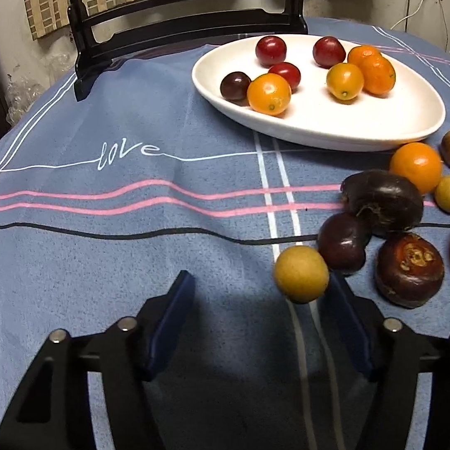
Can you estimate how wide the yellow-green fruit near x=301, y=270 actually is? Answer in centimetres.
2.4 cm

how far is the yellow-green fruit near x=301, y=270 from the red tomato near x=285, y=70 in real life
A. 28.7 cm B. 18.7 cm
B. 18.7 cm

